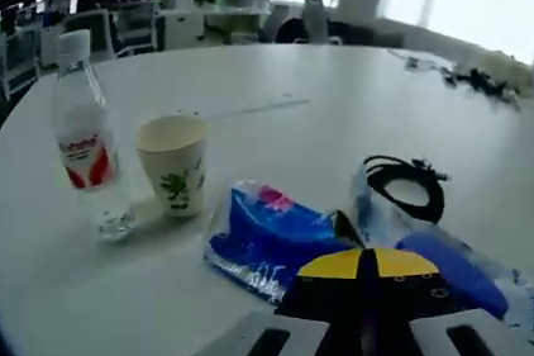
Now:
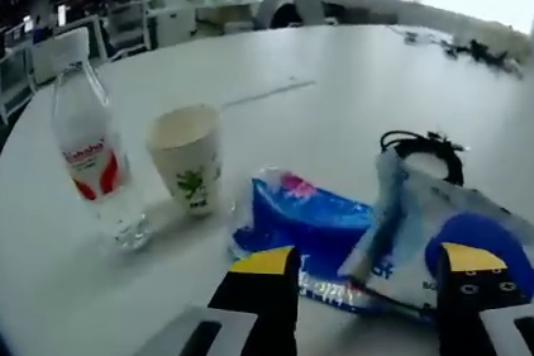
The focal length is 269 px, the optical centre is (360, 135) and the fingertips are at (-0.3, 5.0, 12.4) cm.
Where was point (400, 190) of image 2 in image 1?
[365, 212]
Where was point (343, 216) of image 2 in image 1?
[317, 232]
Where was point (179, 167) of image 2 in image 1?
[163, 170]
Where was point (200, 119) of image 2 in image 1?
[187, 129]
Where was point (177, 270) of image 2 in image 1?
[154, 265]
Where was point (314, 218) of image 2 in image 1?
[289, 232]
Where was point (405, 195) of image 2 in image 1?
[369, 218]
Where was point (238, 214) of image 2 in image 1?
[216, 221]
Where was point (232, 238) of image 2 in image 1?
[208, 243]
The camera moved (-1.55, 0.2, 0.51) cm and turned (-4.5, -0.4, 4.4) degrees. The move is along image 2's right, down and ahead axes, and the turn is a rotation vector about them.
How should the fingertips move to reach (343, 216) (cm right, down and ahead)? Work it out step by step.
Same point in image 1: (317, 232)
Lens distortion: too large to triangulate
Depth ≈ 21.9 cm
Right of the camera ≈ -1.4 cm
Down from the camera ≈ 6.8 cm
Offset = (right, down, depth) − fingertips = (-1.4, 6.8, 21.9) − (-0.3, 5.0, 12.4) = (-1.1, 1.8, 9.5) cm
Between the fingers? no
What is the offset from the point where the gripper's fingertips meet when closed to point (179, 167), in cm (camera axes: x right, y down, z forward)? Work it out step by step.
Same point in image 1: (163, 170)
Lens distortion: too large to triangulate
Depth ≈ 16.9 cm
Right of the camera ≈ -13.8 cm
Down from the camera ≈ 2.5 cm
Offset = (right, down, depth) − fingertips = (-13.8, 2.5, 16.9) − (-0.3, 5.0, 12.4) = (-13.5, -2.5, 4.5) cm
Between the fingers? no
